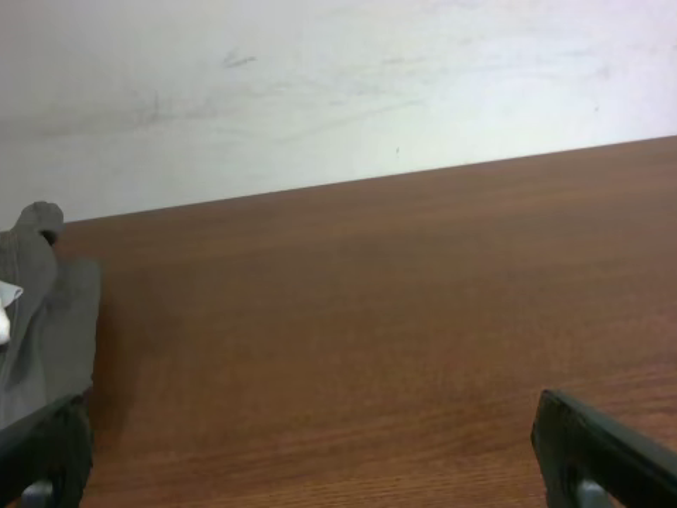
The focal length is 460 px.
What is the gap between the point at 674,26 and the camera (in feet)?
1.874

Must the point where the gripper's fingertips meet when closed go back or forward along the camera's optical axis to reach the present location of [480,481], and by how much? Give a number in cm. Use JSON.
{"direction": "forward", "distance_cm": 15.8}

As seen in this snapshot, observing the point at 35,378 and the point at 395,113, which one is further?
the point at 395,113

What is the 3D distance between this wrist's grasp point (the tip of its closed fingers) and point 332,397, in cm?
22.7

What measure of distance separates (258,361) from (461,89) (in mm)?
432

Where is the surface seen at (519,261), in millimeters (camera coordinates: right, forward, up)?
(166, 428, -7)

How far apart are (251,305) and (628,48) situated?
0.556 metres

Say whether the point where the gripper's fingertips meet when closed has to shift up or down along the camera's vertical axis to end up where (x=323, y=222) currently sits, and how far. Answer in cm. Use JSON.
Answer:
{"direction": "up", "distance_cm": 7.1}

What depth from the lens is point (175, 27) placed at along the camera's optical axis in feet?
1.679

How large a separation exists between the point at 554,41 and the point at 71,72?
0.582 meters

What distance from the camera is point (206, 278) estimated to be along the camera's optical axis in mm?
456

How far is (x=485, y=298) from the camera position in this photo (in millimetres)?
388

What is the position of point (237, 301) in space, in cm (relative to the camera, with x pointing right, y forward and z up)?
(-9.3, 41.8, -4.3)

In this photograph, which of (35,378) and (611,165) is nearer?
(35,378)

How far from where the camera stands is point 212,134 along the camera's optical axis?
57.8 cm

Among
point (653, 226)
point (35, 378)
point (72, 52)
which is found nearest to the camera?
point (35, 378)

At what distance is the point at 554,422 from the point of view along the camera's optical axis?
90 millimetres

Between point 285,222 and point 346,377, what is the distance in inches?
10.27

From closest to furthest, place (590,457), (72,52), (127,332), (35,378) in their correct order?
(590,457) < (35,378) < (127,332) < (72,52)

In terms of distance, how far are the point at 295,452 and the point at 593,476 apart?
0.747ft

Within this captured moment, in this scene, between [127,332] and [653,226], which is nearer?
[127,332]

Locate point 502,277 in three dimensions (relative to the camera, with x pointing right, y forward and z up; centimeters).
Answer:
(14.5, 41.1, -2.1)

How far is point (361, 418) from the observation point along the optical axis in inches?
11.66

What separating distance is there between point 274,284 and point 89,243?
0.275 metres

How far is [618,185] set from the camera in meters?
0.536

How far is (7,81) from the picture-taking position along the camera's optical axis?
519mm

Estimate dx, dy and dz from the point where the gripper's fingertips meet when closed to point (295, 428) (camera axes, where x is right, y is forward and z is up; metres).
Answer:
(-0.022, 0.198, -0.078)
